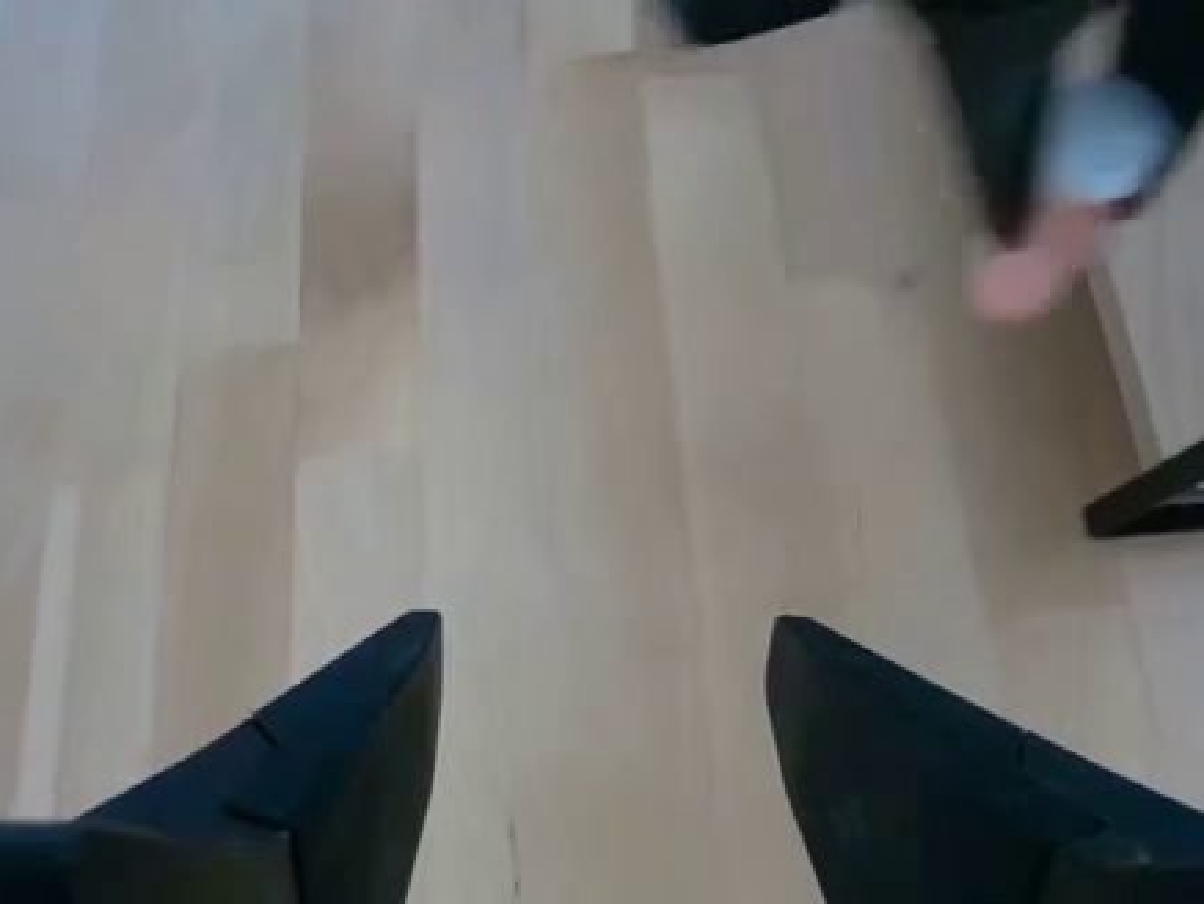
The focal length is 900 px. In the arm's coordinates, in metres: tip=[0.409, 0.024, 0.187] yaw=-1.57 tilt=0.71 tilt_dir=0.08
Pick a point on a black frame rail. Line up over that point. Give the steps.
Black frame rail: at (1166, 500)
Going straight down, the gripper lands at: (605, 774)
Offset right in the picture: about 0.166 m
Offset up in the picture: about 0.072 m
Picture right, in the arm's axes = (cos(yaw), sin(yaw)) = (cos(-1.57), sin(-1.57)) = (0.001, -1.000)
Picture up, in the arm's axes = (-sin(yaw), cos(yaw)) = (1.000, 0.001)
Move = offset right * picture right + offset up * picture up = 0.166 * (0.001, -1.000) + 0.072 * (1.000, 0.001) = (0.072, -0.166) m
Goal = tip + move = (0.409, 0.024) + (0.072, -0.166) = (0.481, -0.142) m
Length of the move = sqrt(0.072^2 + (-0.166)^2) = 0.181 m
Lined up before moving (within 0.02 m)? 0.181 >= 0.02, so no
